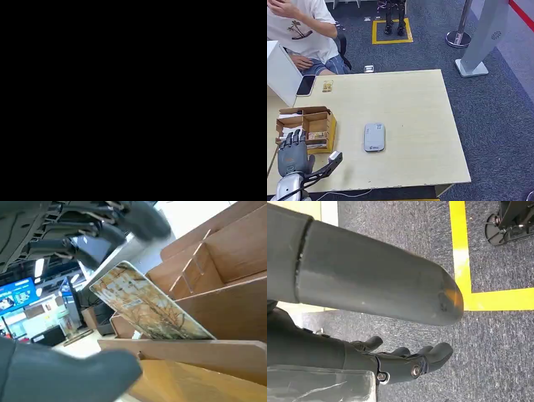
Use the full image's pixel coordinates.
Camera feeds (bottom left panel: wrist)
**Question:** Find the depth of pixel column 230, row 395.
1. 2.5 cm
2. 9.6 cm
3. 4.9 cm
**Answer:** 2

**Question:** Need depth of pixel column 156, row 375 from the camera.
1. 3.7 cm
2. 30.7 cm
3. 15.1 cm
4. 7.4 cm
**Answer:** 3

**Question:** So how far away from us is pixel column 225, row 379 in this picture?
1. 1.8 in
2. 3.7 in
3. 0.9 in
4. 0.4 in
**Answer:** 2

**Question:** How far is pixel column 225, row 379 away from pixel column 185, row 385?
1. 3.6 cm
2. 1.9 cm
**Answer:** 1

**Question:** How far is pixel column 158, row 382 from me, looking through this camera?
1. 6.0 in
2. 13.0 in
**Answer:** 1

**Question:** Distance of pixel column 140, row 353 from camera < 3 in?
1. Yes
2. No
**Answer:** 2

